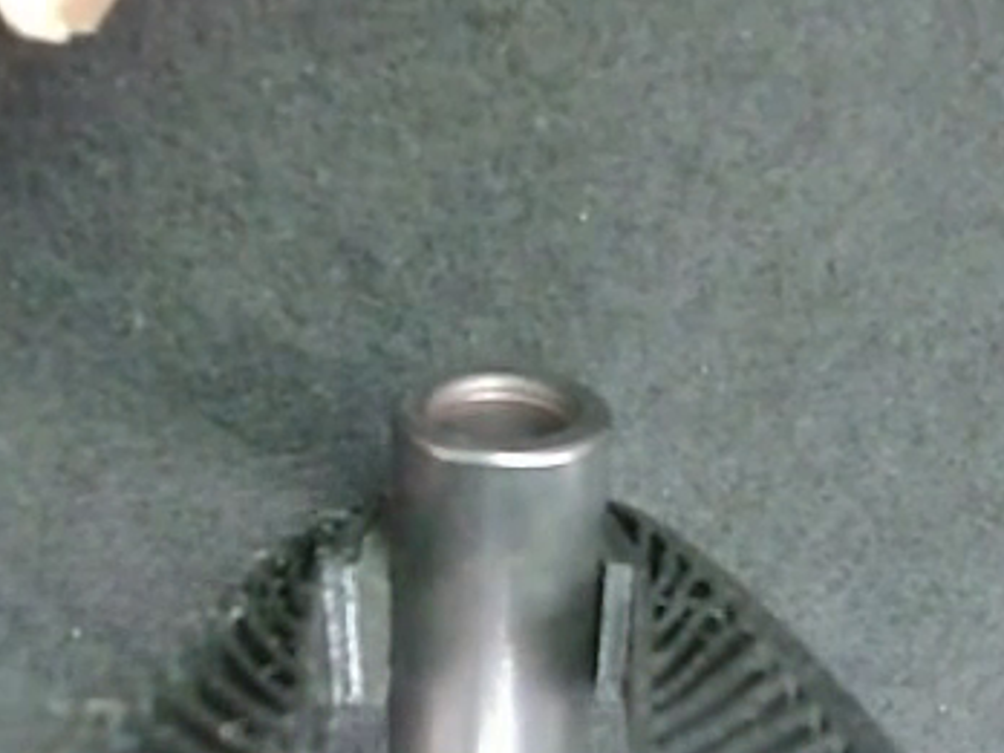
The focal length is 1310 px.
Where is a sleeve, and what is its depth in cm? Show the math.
Position in the image: (500, 613)
Edge pixels: (392, 586), (599, 602)
Size in pixels = sqrt((599 - 392)**2 + (602 - 586)**2) = 208 px
Real size ~ 1.9 cm
Distance = focal length * real size / size in pixels = 1310 * 1.9 / 208 = 12.0 cm
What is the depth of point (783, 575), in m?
0.157
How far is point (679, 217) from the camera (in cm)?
14.7
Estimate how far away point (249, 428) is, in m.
0.141
